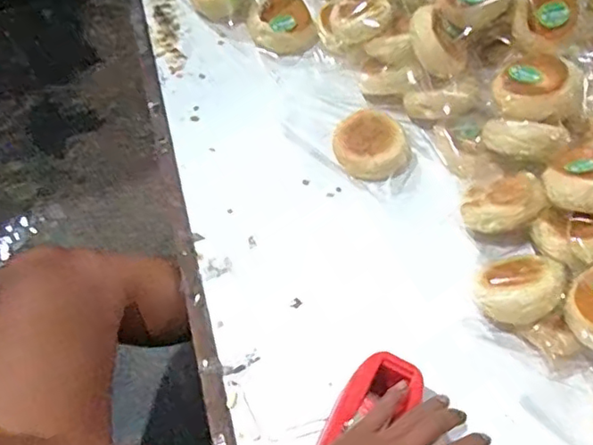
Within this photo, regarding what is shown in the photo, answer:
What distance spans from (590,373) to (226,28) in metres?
0.649

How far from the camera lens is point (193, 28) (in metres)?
0.855

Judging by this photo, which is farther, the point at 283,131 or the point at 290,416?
the point at 283,131

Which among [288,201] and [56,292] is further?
[288,201]

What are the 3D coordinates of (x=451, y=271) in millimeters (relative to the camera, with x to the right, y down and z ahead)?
(181, 57, 672)

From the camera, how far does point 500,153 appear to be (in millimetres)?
666

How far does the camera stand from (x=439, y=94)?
71.7cm

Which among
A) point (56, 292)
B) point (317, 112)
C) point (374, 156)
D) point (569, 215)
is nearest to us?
point (56, 292)

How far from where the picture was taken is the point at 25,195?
1.105 metres

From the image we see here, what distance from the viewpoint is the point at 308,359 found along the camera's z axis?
63.2 cm

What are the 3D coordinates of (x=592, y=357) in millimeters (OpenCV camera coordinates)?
(299, 136, 577)

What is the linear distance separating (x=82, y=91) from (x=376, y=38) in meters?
0.716

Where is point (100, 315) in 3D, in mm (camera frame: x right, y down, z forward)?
(-193, 91, 584)

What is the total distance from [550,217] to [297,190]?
11.66 inches

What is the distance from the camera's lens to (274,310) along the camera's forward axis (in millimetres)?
659

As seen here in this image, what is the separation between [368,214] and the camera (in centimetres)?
71.7

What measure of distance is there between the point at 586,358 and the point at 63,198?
89.7 cm

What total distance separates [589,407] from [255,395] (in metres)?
0.338

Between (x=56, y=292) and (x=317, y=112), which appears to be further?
(x=317, y=112)

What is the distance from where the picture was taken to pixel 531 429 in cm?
57.8

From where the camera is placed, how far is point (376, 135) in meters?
0.713

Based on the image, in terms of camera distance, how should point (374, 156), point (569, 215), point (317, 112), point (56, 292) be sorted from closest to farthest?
point (56, 292), point (569, 215), point (374, 156), point (317, 112)

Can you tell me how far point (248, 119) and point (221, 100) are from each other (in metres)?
0.051
